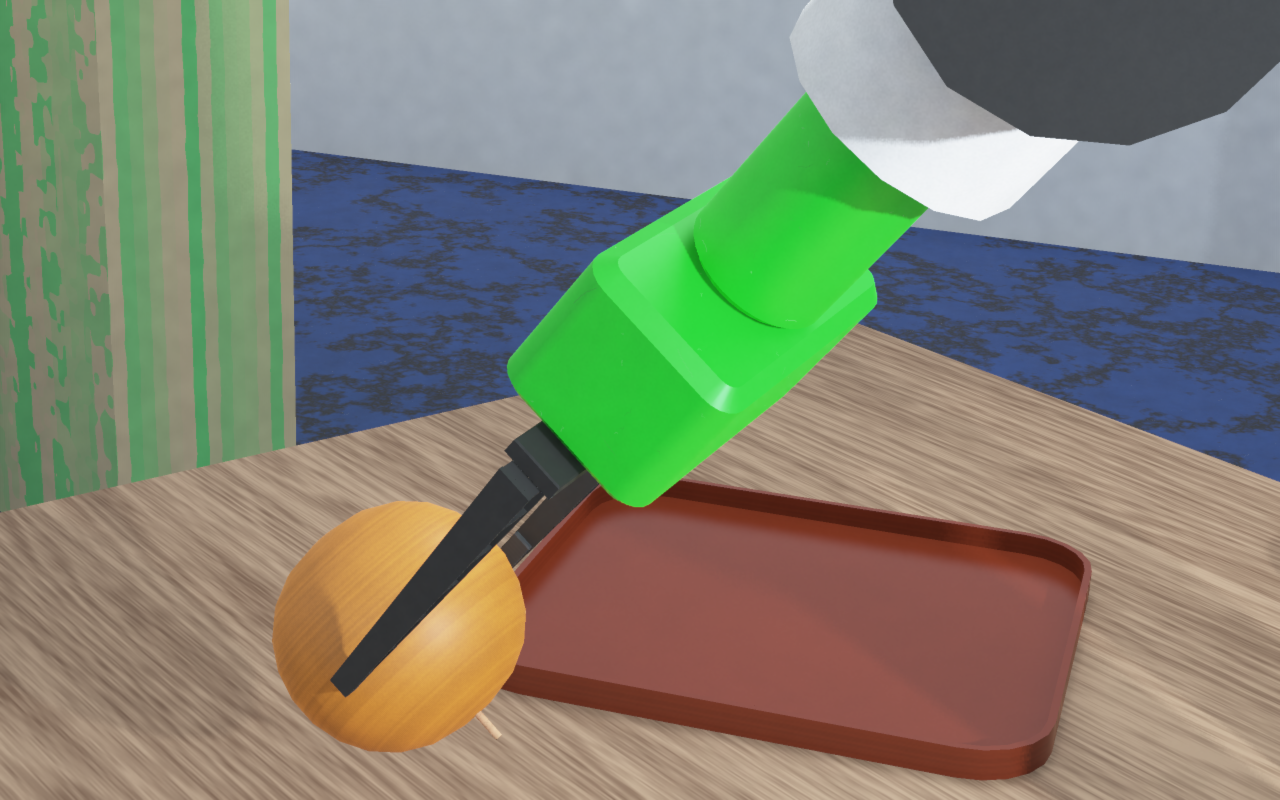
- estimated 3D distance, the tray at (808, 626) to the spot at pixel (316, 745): 22cm
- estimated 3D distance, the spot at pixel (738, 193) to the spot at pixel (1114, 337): 295cm
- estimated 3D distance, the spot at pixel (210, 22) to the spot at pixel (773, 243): 170cm
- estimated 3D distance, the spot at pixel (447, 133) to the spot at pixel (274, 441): 203cm
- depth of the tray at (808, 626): 84cm
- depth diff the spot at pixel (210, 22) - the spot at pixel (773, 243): 159cm
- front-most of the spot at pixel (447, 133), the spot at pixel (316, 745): The spot at pixel (316, 745)
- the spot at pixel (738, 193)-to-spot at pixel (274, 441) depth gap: 179cm
